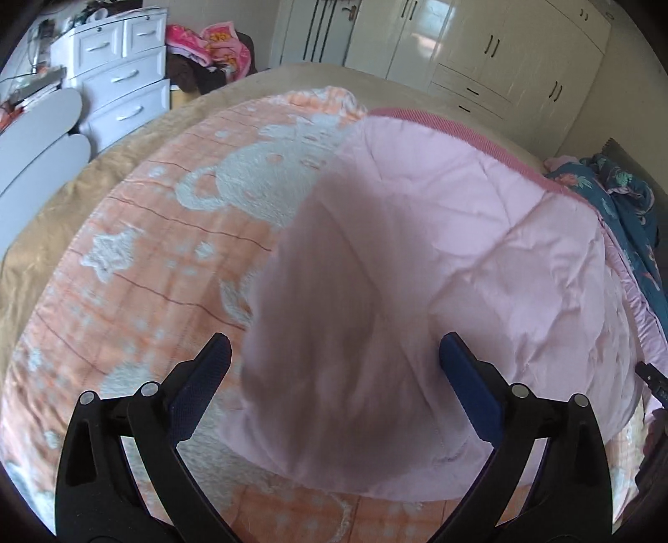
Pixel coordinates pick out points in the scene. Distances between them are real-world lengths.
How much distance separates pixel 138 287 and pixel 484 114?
2.744m

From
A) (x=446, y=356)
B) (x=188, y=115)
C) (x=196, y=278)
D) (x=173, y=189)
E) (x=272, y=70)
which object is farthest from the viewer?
(x=272, y=70)

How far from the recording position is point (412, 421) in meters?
0.101

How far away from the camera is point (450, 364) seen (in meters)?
0.100

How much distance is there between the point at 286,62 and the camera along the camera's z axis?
91.36 inches

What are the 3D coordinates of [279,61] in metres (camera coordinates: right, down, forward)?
(-0.647, -2.452, 2.313)

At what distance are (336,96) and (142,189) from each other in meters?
0.417

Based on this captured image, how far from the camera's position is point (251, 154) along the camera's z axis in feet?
1.032

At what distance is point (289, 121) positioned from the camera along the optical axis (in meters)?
0.404

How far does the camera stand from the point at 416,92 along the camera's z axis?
1093 millimetres

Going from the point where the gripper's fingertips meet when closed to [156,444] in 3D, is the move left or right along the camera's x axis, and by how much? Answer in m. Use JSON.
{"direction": "left", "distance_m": 0.042}

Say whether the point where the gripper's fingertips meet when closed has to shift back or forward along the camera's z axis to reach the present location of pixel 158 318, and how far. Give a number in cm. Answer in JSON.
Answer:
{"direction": "forward", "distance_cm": 2.8}

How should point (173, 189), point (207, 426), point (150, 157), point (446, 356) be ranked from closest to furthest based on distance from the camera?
point (446, 356) < point (207, 426) < point (173, 189) < point (150, 157)

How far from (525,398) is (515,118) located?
2817 mm

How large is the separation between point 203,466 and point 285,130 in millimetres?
443

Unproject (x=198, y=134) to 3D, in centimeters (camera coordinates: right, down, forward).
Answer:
(-20.9, -20.2, 31.8)

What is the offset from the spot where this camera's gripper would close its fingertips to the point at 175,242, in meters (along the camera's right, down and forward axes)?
(-0.145, -0.056, 0.073)

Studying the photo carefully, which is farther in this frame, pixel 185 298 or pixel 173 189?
pixel 173 189

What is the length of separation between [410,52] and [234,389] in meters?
2.559

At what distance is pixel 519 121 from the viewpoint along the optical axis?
1734 mm

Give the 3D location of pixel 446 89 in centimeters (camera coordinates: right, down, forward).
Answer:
(103.0, -162.2, 178.0)

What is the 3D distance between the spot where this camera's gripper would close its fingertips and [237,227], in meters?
0.157

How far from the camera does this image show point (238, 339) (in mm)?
172

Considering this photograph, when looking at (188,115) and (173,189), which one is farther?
(188,115)

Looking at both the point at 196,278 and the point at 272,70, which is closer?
the point at 196,278

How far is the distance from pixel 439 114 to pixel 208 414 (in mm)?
1140

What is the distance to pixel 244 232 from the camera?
0.763 feet
